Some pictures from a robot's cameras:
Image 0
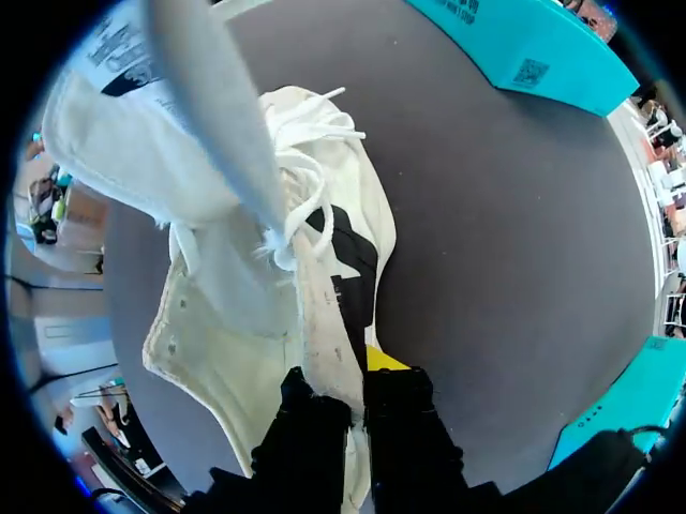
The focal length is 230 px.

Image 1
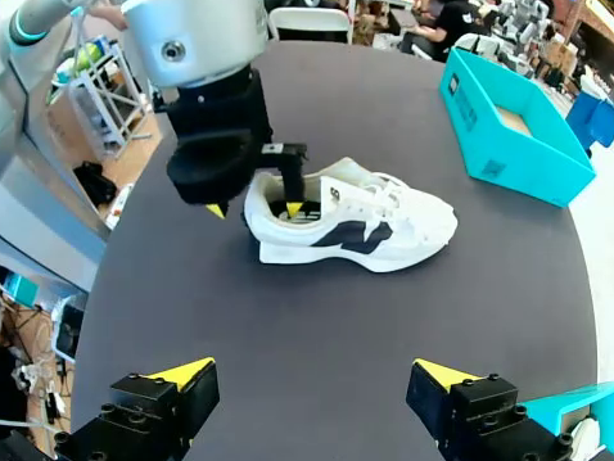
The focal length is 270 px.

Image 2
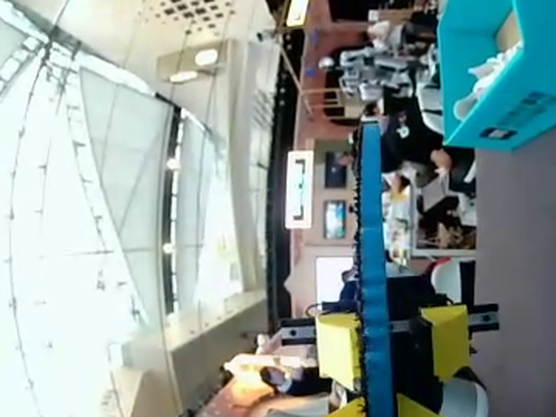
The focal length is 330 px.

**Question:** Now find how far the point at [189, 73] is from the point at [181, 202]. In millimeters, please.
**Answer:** 2603 millimeters

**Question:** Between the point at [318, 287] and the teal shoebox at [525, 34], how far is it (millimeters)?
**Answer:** 6808 millimeters

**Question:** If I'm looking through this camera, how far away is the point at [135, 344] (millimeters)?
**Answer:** 4732 millimeters

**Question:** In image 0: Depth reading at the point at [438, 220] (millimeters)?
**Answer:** 160 millimeters

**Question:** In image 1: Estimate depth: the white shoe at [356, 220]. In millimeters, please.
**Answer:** 301 millimeters

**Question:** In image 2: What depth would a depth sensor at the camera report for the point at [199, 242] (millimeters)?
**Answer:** 6470 millimeters

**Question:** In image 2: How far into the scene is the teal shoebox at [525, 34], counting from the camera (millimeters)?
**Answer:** 221 millimeters

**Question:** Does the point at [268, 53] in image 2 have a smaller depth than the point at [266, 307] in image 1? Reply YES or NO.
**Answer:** NO

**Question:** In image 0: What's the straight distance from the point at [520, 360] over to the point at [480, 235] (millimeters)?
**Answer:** 115 millimeters

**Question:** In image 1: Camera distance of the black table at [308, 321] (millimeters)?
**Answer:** 328 millimeters

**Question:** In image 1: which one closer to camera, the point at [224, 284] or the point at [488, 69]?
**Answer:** The point at [224, 284]

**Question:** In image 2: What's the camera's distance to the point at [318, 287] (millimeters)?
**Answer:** 6741 millimeters

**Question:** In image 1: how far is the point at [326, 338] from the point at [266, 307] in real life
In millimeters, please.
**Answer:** 88 millimeters

